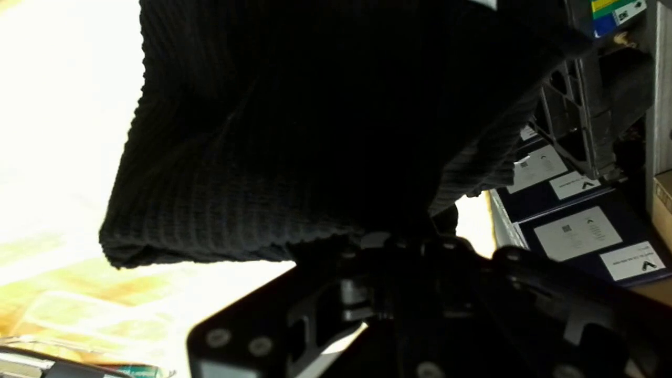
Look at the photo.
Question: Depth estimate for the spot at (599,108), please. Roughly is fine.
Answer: 531 millimeters

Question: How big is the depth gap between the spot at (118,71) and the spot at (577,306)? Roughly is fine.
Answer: 131 millimeters

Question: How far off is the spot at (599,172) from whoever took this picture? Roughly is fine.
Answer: 623 millimeters

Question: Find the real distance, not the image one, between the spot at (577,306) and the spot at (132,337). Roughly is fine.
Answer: 578 millimeters

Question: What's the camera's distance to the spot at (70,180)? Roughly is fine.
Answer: 297 millimeters

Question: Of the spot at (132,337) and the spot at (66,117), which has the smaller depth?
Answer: the spot at (66,117)

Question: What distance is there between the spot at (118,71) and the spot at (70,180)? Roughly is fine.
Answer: 117 millimeters

